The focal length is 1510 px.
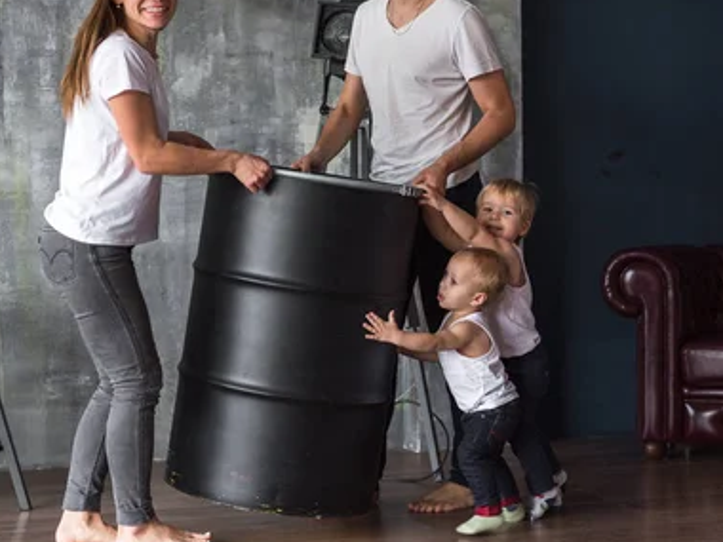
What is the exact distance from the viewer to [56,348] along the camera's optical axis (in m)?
5.00

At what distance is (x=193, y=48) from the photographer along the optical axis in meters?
5.14

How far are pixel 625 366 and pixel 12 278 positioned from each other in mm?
2367

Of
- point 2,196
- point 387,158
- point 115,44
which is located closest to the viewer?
point 115,44

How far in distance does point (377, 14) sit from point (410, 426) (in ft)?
5.81

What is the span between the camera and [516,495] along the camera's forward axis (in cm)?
396

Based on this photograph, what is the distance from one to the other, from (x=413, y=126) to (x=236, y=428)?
0.99 m

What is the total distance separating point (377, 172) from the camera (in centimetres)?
414

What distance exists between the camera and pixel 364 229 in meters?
3.55

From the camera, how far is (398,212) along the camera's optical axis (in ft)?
11.9

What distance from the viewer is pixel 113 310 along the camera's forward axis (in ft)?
11.6

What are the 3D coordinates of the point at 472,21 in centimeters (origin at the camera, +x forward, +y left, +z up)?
(398, -29, 66)

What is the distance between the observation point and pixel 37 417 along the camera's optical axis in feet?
16.3

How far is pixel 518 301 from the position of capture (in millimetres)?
4028

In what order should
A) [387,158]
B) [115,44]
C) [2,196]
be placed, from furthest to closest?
[2,196], [387,158], [115,44]

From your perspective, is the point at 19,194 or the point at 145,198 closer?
the point at 145,198

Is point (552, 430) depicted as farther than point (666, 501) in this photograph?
Yes

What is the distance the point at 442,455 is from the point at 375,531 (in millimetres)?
1254

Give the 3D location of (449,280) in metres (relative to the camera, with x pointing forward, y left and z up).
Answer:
(3.83, -0.22, -0.02)

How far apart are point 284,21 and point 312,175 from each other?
187cm

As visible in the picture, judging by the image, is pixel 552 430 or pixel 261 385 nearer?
pixel 261 385

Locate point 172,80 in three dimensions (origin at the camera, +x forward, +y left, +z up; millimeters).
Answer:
(5119, 645, 648)

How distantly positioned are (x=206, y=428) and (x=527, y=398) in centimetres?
91
